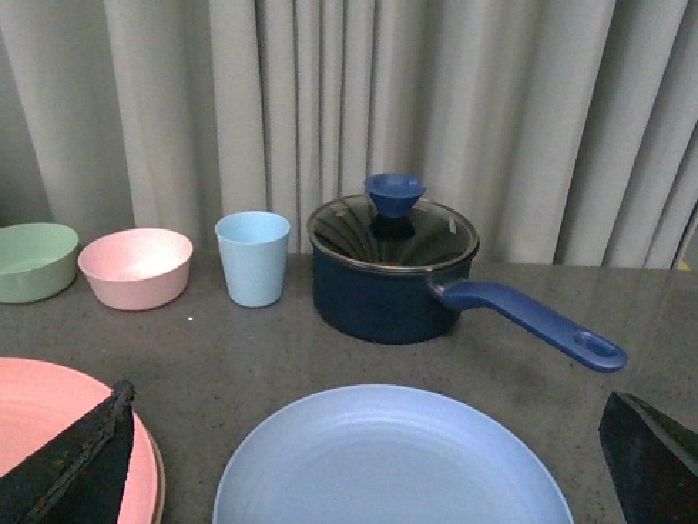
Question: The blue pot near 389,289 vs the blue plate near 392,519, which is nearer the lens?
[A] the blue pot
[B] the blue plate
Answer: B

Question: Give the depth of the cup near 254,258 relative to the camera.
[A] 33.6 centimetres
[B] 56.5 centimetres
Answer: B

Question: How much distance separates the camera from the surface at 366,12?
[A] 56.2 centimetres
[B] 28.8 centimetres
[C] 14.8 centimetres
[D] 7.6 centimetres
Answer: A

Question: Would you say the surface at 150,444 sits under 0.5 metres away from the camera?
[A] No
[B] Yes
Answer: B

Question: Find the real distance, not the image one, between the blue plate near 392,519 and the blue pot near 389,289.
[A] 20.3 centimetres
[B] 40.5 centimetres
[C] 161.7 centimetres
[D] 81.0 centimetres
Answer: A

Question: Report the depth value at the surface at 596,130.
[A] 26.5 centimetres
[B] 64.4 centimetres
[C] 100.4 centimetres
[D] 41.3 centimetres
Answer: B

